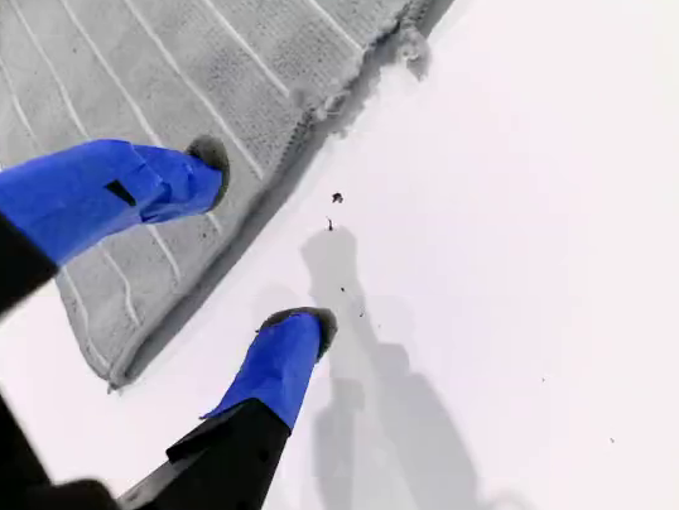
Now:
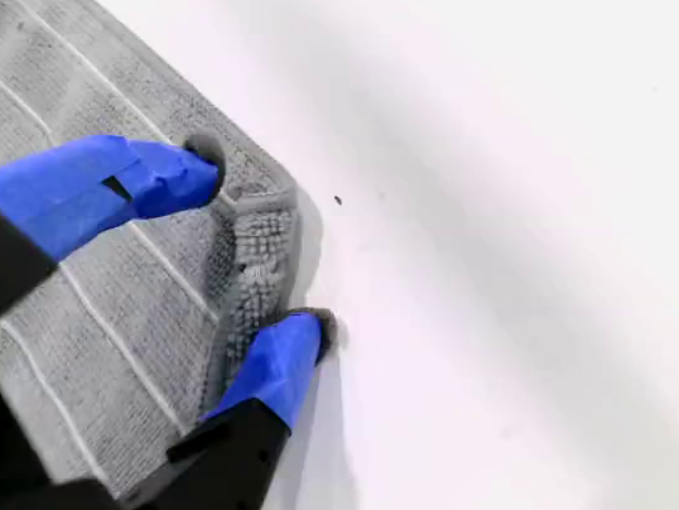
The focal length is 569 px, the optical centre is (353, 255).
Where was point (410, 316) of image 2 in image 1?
out of view
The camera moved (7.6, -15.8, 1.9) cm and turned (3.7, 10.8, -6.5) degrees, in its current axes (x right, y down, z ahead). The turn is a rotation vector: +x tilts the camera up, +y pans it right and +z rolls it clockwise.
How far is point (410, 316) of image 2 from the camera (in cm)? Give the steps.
Same point in image 1: out of view, so can't triangulate
Depth ≈ 13.3 cm
